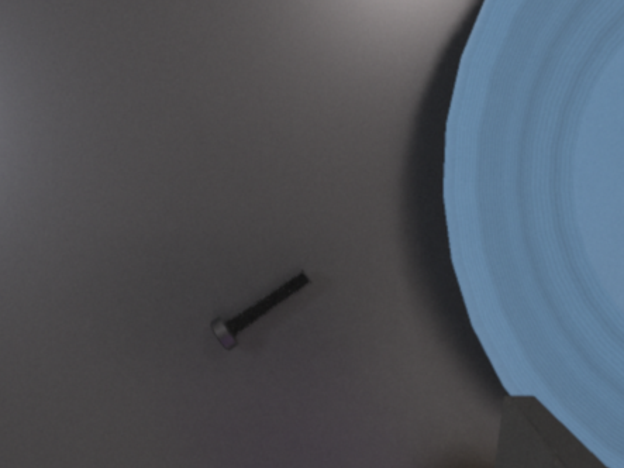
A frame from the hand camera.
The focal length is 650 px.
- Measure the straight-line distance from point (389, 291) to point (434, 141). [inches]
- 2.1 in.
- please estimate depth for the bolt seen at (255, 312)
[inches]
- 8.3 in.
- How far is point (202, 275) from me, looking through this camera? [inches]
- 8.5 in.
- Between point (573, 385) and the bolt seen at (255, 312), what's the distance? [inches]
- 4.0 in.
